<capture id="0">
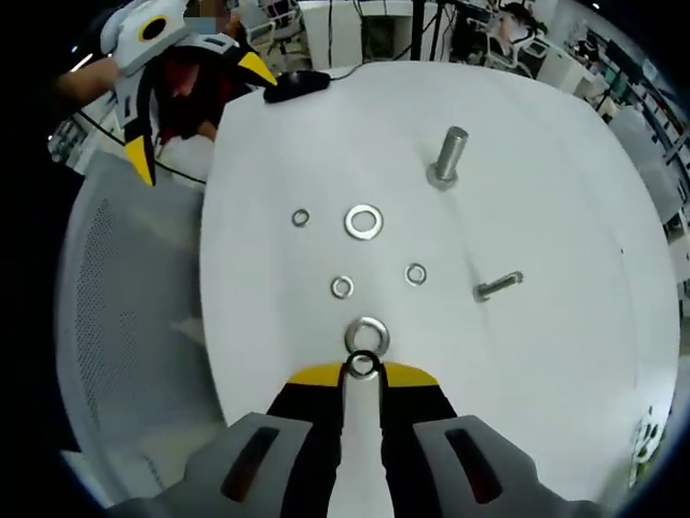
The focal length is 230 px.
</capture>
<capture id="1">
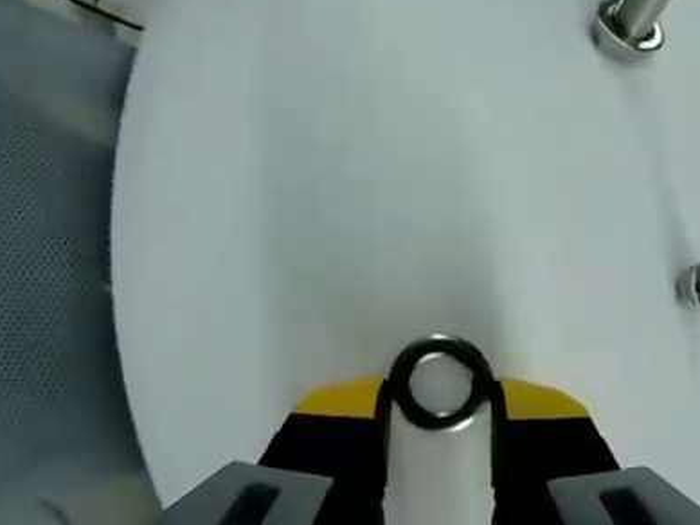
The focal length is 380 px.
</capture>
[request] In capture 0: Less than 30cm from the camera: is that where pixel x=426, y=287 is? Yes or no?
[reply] Yes.
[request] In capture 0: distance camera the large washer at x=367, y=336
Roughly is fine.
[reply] 17cm.
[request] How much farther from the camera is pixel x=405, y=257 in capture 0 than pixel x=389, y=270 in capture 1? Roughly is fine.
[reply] 6cm.
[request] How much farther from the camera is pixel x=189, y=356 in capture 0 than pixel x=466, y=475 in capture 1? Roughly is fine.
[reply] 6cm.
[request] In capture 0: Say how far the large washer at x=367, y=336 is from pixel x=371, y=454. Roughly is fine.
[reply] 11cm.
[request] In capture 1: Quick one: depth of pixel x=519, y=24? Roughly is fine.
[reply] 14cm.
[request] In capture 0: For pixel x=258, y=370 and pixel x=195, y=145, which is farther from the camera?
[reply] Pixel x=195, y=145.
